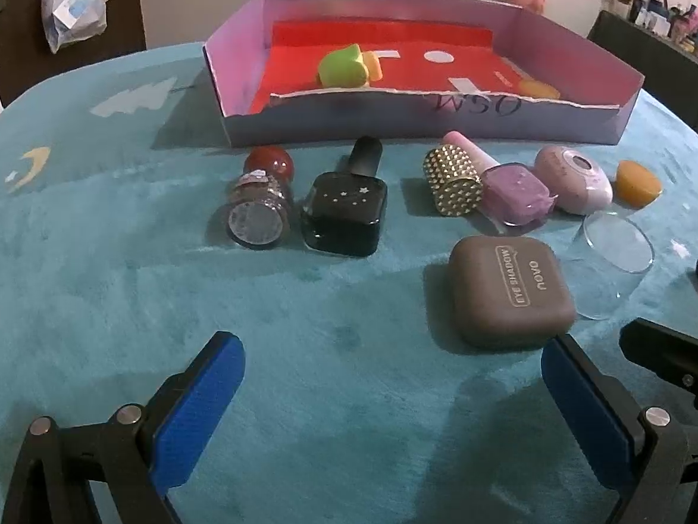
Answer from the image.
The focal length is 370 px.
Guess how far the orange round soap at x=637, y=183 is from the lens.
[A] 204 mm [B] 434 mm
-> [A] 204 mm
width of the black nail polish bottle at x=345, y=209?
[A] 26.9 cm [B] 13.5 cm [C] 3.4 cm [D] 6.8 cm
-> [C] 3.4 cm
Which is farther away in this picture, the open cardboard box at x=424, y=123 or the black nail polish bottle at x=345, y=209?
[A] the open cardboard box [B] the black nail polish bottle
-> [A] the open cardboard box
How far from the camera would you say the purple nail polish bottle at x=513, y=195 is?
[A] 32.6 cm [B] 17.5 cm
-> [B] 17.5 cm
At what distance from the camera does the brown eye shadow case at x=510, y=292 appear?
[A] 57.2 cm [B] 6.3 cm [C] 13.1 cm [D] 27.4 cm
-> [C] 13.1 cm
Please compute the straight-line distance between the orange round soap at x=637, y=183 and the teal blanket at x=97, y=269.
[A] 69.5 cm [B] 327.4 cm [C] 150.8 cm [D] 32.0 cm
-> [D] 32.0 cm
